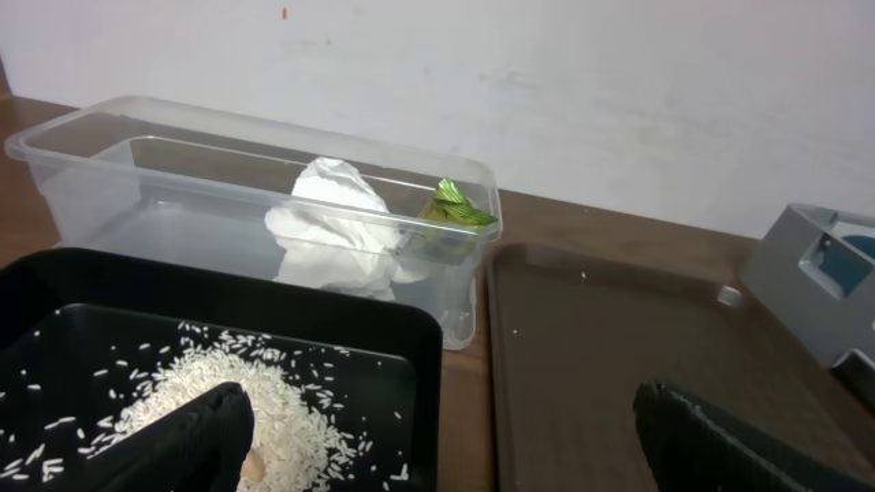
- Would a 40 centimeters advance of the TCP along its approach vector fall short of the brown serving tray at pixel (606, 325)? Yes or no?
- No.
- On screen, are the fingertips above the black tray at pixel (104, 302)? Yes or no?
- No.
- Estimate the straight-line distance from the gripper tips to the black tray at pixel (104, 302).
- 32 centimeters.
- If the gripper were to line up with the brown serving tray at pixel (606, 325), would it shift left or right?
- Right.
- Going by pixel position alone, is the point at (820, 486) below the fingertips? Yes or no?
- Yes.
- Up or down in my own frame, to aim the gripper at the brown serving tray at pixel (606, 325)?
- Down.
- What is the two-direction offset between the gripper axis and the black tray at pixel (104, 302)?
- Left: 24 centimeters / down: 10 centimeters.
